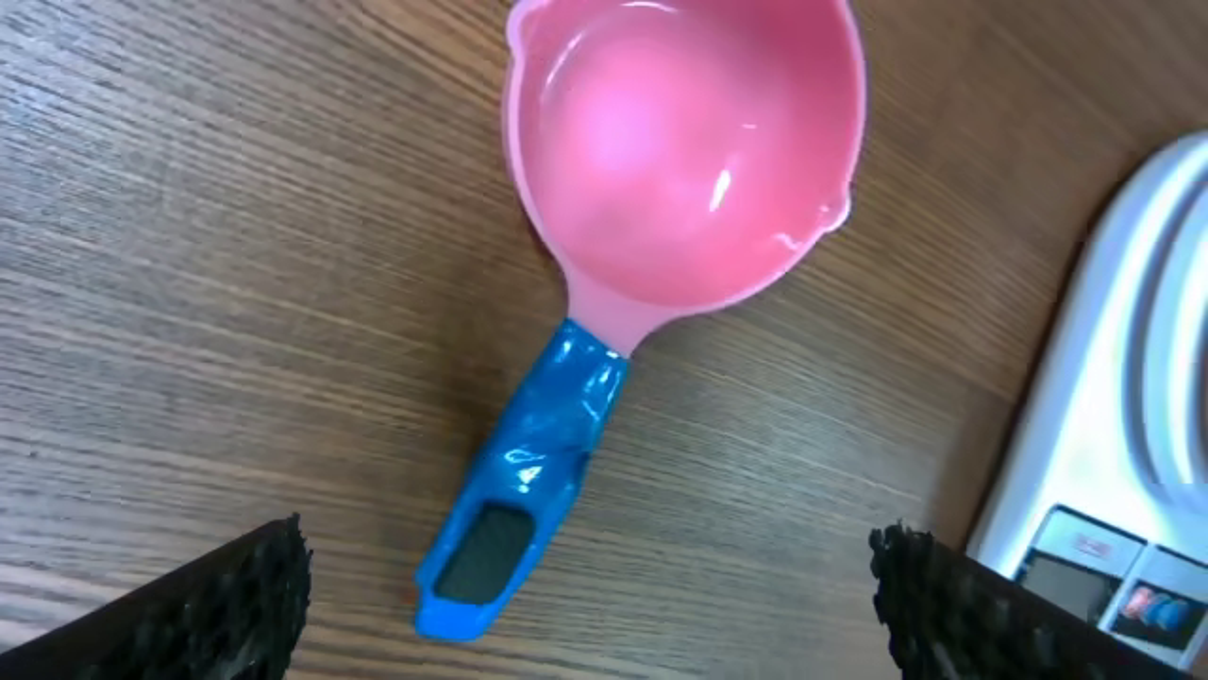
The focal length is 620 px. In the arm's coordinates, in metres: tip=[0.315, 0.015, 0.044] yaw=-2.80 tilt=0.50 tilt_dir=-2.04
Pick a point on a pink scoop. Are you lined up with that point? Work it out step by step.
Pink scoop: at (686, 101)
Going straight down, the gripper lands at: (538, 483)
Gap right in the image ≈ 0.038 m
Gap up in the image ≈ 0.084 m
Image right, in the arm's axes = (cos(yaw), sin(yaw)) = (cos(-2.80), sin(-2.80)) = (-0.942, -0.335)
Image up, in the arm's axes = (-sin(yaw), cos(yaw)) = (0.335, -0.942)
Move = gap right · image right + gap up · image up = 0.038 · (-0.942, -0.335) + 0.084 · (0.335, -0.942) = (-0.008, -0.092) m
Target = tip + move = (0.315, 0.015) + (-0.008, -0.092) = (0.307, -0.077) m
Length of the move = √((-0.008)² + (-0.092)²) = 0.092 m
Lined up (within 0.02 m)? 0.092 ≥ 0.02, so no
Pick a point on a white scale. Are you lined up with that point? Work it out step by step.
White scale: at (1091, 527)
Going straight down, the gripper lands at: (538, 483)
Gap right in the image ≈ 0.203 m
Gap up in the image ≈ -0.044 m
Image right, in the arm's axes = (cos(yaw), sin(yaw)) = (cos(-2.80), sin(-2.80)) = (-0.942, -0.335)
Image up, in the arm's axes = (-sin(yaw), cos(yaw)) = (0.335, -0.942)
Move = gap right · image right + gap up · image up = 0.203 · (-0.942, -0.335) + (-0.044) · (0.335, -0.942) = (-0.206, -0.027) m
Target = tip + move = (0.315, 0.015) + (-0.206, -0.027) = (0.109, -0.012) m
Length of the move = √((-0.206)² + (-0.027)²) = 0.208 m
Lined up (within 0.02 m)? 0.208 ≥ 0.02, so no
